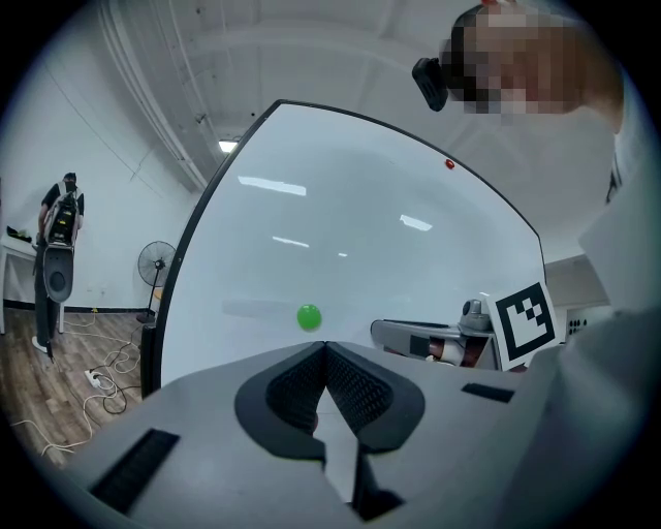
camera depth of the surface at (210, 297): 17.9 cm
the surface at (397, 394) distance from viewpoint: 4.4 cm
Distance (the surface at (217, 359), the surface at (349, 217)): 27.6 cm
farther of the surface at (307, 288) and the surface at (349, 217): the surface at (349, 217)
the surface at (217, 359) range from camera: 16.3 cm
